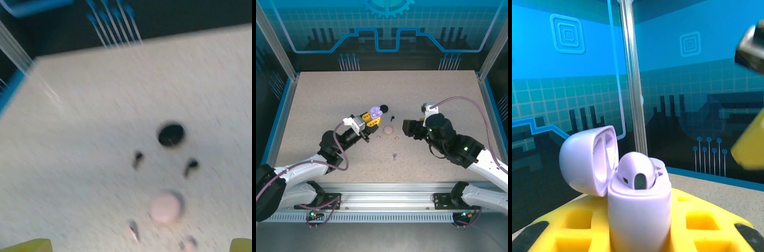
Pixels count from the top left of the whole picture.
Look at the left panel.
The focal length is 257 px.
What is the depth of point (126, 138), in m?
0.503
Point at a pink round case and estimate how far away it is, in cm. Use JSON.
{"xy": [164, 207], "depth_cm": 37.6}
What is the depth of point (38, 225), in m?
0.466
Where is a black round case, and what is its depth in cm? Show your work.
Position in the image: (170, 133)
Edges: (157, 134), (185, 134)
Span in pixels = 185 - 157 = 28 px
Physical span: about 4.9 cm
Depth = focal length * physical span / span in pixels = 257 * 4.9 / 28 = 45.0 cm
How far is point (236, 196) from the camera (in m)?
0.367
